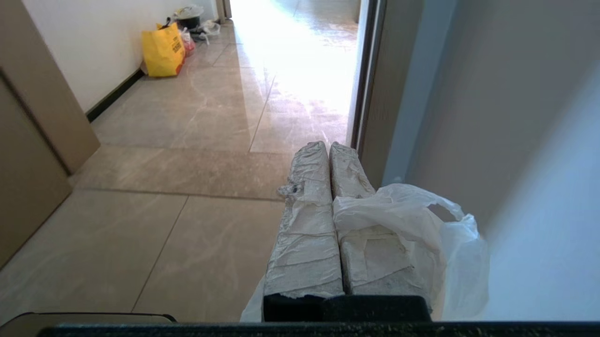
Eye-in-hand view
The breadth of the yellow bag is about 0.23 metres.
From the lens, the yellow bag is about 1.63 metres away.
